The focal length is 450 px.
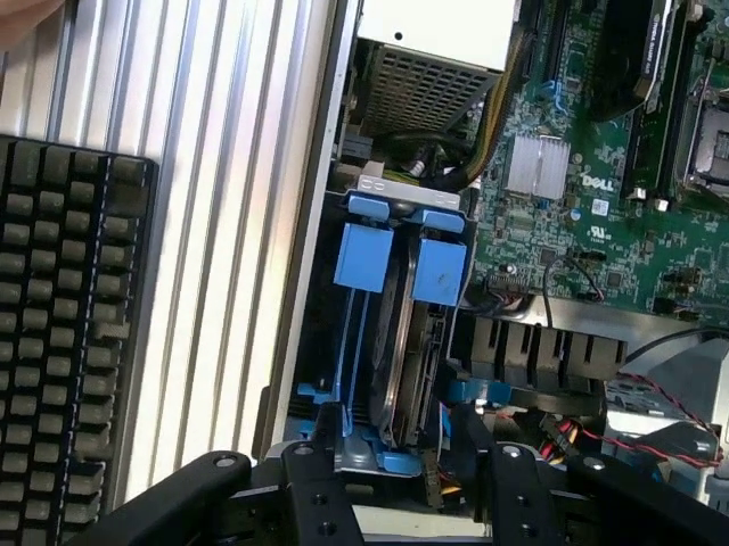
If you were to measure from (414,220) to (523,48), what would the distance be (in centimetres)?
13.5

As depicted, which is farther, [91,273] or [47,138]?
[47,138]

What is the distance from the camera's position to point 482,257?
339 millimetres

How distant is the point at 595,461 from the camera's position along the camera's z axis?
100mm

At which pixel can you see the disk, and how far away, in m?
[401, 350], 0.200 m

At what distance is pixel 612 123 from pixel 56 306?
42.2cm

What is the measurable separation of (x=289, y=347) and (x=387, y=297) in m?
0.062

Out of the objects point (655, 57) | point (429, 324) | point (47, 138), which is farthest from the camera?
point (47, 138)

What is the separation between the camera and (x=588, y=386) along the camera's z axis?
0.879 feet

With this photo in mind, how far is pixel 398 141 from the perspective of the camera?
24.8cm

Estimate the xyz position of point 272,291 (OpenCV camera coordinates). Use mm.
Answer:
(-70, 10, 343)

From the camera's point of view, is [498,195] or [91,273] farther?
[498,195]

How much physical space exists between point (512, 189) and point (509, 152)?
28 millimetres

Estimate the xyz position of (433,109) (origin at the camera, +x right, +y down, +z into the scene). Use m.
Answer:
(0.037, -0.089, 0.236)

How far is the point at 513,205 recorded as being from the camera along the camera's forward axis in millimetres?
339

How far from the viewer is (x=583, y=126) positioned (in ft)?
1.130

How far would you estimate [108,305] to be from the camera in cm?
29.6

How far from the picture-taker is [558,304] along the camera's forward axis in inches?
13.95
